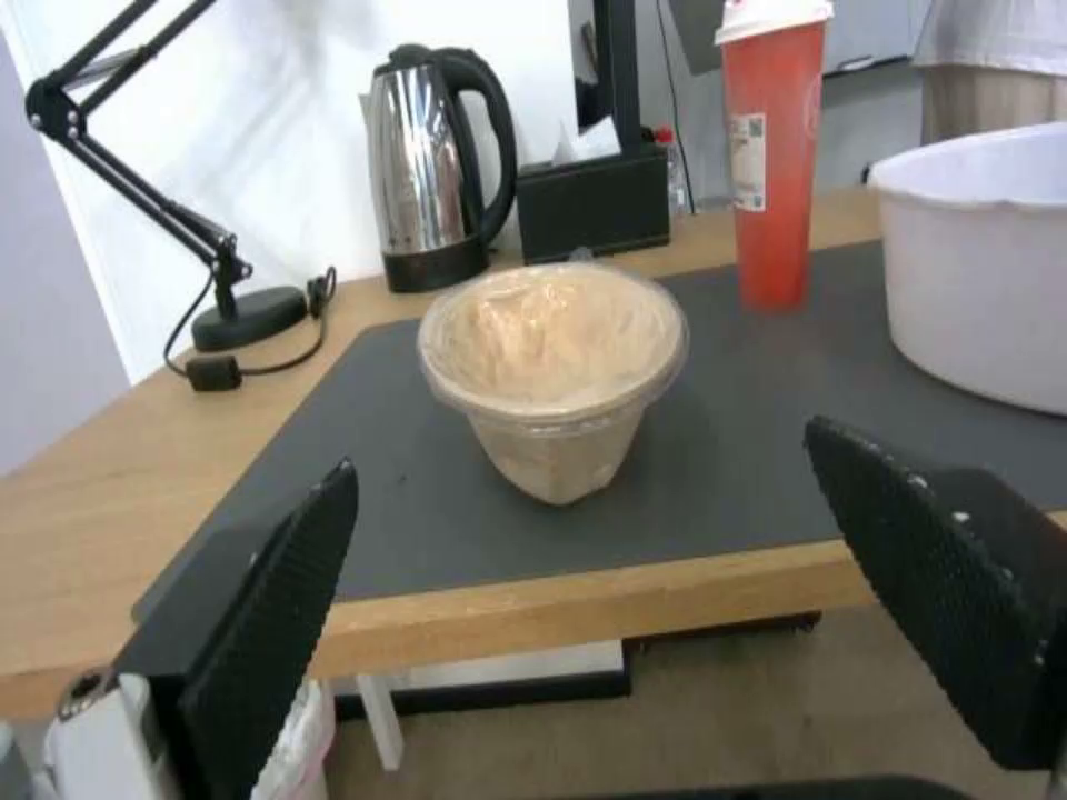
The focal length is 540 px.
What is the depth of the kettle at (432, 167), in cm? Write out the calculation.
True span ≈ 20.8 cm
Edges: (370, 170), (515, 163)
Apparent span = √((515 - 370)² + (170 - 163)²) = 145 px
Distance = focal length × true span / apparent span = 540 × 20.8 / 145 = 77.5 cm
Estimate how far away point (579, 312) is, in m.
0.422
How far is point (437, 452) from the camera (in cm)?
38.8
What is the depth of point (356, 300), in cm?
79.0
